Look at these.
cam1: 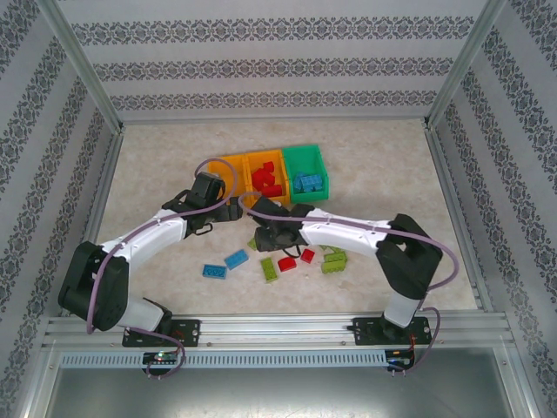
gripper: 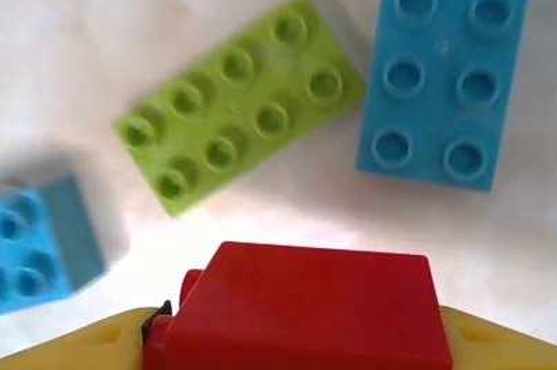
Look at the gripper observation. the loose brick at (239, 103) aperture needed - 0.031 metres.
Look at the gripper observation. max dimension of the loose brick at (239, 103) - 0.063 metres.
